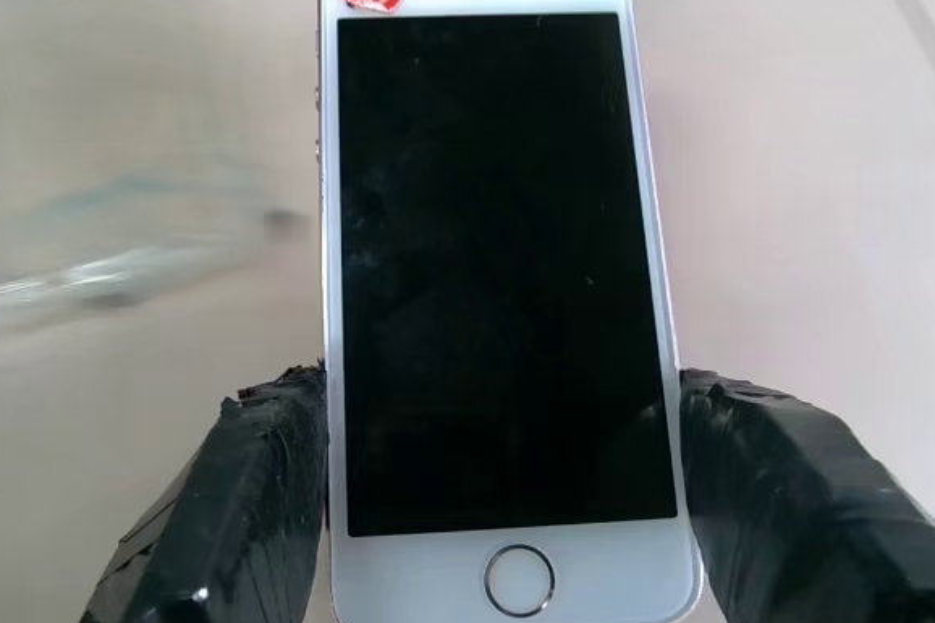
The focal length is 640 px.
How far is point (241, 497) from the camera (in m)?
0.06
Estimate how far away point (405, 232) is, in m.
0.10
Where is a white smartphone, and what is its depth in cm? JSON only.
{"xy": [507, 499], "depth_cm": 9.1}
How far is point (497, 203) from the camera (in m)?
0.10
